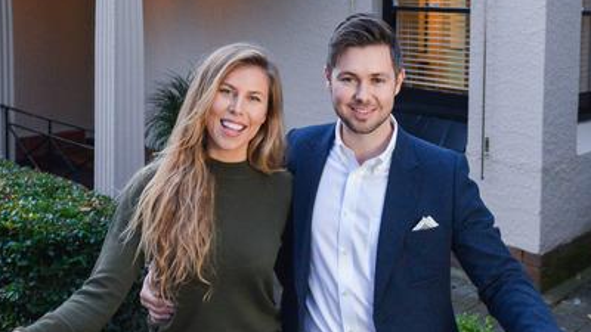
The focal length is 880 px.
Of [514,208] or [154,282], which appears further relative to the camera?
[514,208]

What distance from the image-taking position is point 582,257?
24.5 feet

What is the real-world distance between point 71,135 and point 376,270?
10605 mm

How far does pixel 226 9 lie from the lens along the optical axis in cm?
950

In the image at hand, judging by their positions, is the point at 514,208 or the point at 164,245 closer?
the point at 164,245

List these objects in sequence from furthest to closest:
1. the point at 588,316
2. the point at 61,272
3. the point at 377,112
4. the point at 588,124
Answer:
the point at 588,124, the point at 588,316, the point at 61,272, the point at 377,112

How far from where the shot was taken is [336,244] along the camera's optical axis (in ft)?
8.17

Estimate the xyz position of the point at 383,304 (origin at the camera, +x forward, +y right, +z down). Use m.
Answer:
(2.40, 0.24, 0.38)

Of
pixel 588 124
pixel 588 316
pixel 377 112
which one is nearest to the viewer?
pixel 377 112

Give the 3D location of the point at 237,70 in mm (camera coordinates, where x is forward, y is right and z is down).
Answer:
(2476, -164, -270)

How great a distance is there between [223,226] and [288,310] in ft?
1.08

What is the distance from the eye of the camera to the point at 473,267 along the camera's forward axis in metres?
2.44

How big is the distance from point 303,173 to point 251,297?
0.39m

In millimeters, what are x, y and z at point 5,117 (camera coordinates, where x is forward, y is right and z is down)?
(9599, -3161, -530)

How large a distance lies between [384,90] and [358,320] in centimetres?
65

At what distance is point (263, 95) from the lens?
2.51 m

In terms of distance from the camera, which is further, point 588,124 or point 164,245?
point 588,124

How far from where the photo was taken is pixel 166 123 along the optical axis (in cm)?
896

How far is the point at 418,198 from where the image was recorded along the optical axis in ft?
8.05

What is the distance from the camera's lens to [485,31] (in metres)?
7.14

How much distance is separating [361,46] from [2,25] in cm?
801

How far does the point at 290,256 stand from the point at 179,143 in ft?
1.52

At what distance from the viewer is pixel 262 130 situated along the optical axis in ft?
8.49
